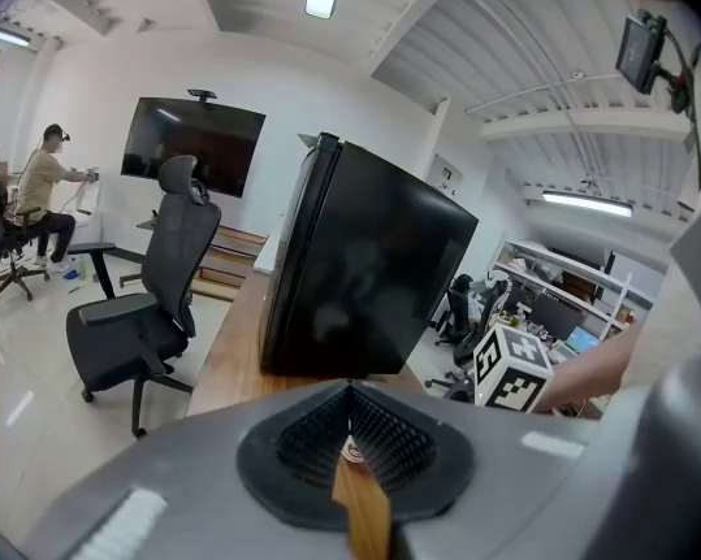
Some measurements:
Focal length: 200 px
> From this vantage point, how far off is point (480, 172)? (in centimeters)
approximately 209 centimeters
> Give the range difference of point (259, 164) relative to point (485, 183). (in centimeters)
approximately -74 centimeters
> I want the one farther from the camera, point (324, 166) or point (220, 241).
point (220, 241)
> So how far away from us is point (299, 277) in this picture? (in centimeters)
approximately 33 centimeters
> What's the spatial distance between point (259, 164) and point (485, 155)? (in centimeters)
approximately 268 centimeters
